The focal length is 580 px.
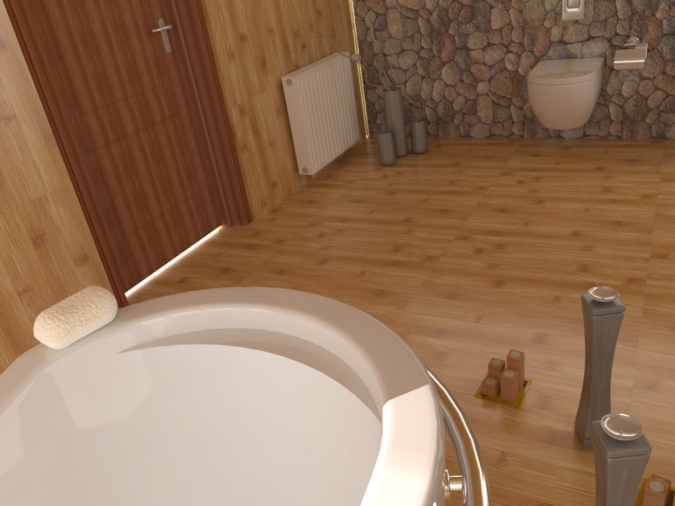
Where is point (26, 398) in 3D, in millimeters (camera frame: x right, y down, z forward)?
(-580, 271, 1089)

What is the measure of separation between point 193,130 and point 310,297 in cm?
212

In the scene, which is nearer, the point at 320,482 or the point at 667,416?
the point at 320,482

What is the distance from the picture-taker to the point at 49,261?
223 centimetres

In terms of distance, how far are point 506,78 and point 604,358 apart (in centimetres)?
273

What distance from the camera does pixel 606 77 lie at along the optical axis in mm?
3508

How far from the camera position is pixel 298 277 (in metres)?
2.69

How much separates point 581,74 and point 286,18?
66.5 inches

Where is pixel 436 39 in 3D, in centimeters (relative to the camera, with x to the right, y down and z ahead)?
(66, -142, 387)

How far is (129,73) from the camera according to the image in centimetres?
266

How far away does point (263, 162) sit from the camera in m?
3.36

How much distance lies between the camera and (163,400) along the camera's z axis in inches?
50.1

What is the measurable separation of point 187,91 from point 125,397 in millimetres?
2107

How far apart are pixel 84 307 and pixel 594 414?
1.29 metres

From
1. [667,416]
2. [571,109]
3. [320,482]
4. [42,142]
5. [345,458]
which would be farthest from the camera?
[571,109]

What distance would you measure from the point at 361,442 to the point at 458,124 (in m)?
3.34

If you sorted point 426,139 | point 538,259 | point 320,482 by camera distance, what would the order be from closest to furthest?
point 320,482, point 538,259, point 426,139

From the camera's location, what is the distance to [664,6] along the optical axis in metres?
3.21

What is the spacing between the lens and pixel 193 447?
1.32 m

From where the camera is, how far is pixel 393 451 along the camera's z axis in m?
0.79

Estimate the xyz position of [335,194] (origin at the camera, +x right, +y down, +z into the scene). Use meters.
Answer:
(-0.01, -0.36, 3.55)

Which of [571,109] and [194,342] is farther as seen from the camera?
[571,109]
